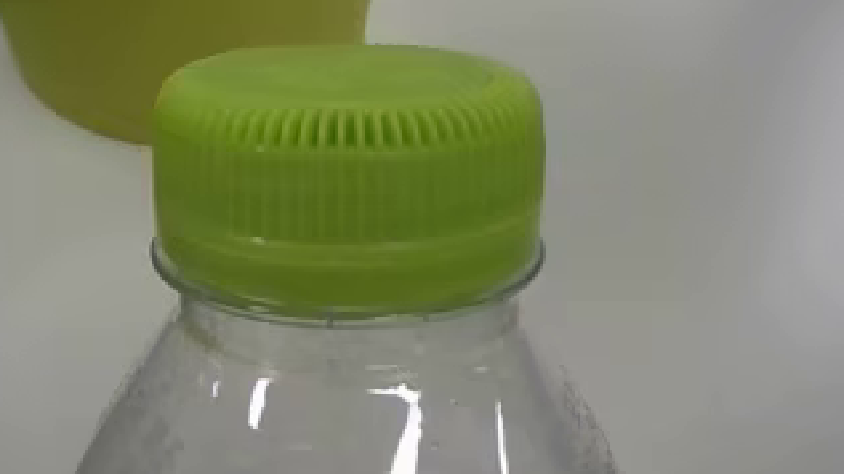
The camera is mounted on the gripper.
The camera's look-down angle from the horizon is 43 deg.
